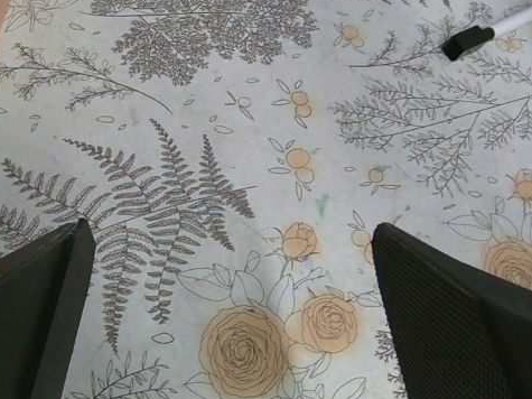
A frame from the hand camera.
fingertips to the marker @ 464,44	8 in.
